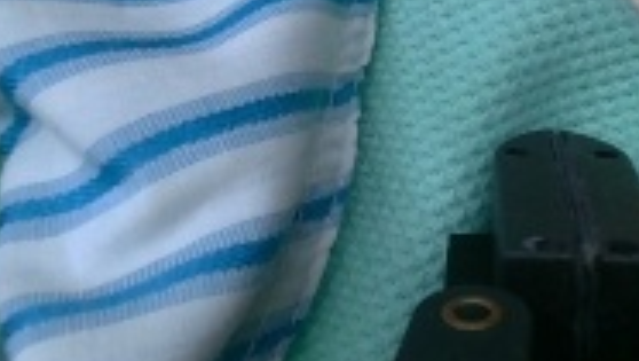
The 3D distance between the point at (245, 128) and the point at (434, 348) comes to 5.0 centimetres.
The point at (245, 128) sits 10.5 centimetres from the camera.
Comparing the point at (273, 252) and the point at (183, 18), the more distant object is the point at (183, 18).
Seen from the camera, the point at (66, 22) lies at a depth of 12.9 centimetres.
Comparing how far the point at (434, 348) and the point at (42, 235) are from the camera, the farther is the point at (42, 235).
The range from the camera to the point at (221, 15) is 12.6 centimetres.
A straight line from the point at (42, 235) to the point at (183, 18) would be 4.4 centimetres long.
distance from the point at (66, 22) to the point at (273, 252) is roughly 5.7 centimetres
